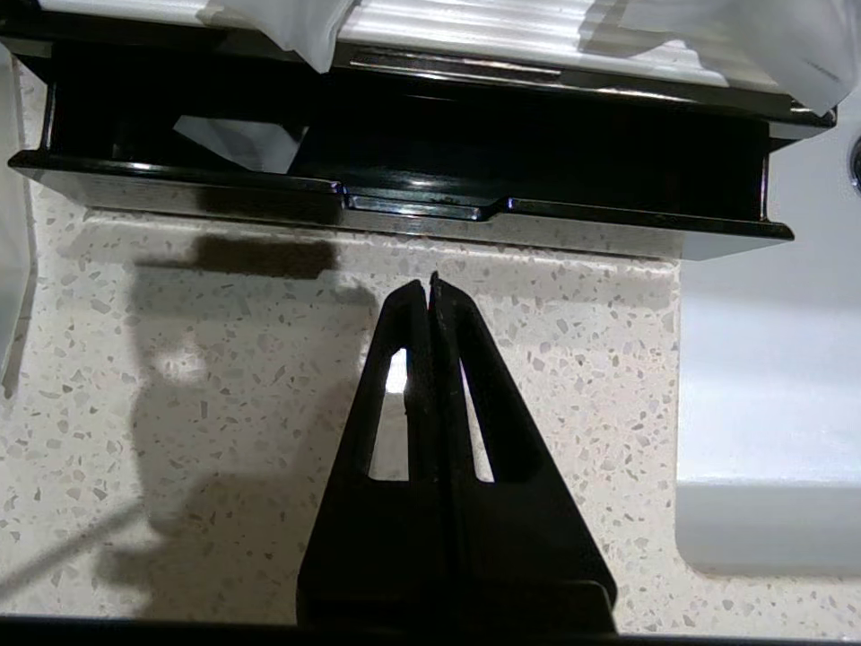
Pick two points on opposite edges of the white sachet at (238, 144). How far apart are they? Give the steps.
Physical size ≈ 3.5 cm
Edges: (191, 140), (296, 150)
Size in the image = √((296 - 191)² + (150 - 140)²) = 105 px
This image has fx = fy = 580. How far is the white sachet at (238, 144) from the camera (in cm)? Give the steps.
Depth = focal length × physical size / size in the image = 580 × 3.5 / 105 = 19.3 cm
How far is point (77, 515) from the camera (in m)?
0.196
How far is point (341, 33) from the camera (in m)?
0.144
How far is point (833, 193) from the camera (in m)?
0.386
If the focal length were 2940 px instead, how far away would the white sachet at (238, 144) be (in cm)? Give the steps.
Depth = focal length × physical size / size in the image = 2940 × 3.5 / 105 = 98.0 cm
